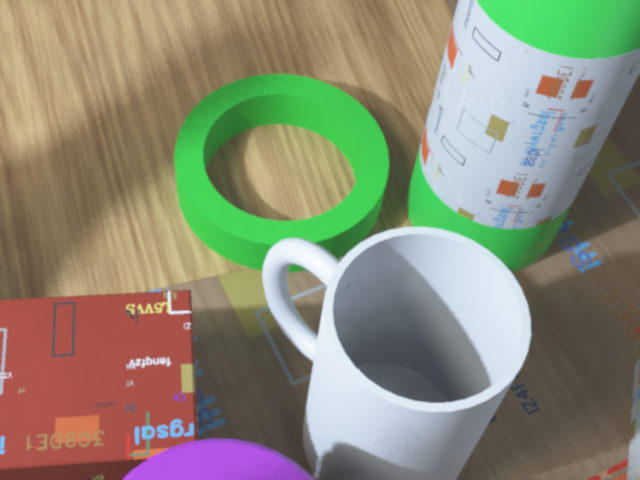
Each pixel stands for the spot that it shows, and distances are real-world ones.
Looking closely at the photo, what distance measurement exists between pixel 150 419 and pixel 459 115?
0.17 metres

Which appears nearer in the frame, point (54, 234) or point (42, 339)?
point (42, 339)

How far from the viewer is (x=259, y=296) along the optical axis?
18.16 inches

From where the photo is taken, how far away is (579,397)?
0.45 meters

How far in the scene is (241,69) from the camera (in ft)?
1.75

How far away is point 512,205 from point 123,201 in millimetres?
187

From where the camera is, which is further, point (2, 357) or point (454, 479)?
point (454, 479)

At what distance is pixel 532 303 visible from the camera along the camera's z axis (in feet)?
1.54

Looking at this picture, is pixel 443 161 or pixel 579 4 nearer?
pixel 579 4

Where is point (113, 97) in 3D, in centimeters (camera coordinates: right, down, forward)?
(-10.7, -7.4, 51.7)

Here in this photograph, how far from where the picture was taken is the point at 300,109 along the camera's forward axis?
0.50m

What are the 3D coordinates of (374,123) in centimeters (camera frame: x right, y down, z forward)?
(2.7, -5.7, 49.0)

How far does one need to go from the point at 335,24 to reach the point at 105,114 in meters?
0.14

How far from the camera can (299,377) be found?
44.1 cm

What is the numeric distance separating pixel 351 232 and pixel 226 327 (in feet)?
0.24

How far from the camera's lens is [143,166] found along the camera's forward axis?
19.49 inches

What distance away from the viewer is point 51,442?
1.122ft

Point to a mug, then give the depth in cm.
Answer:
(406,342), 42.4 cm
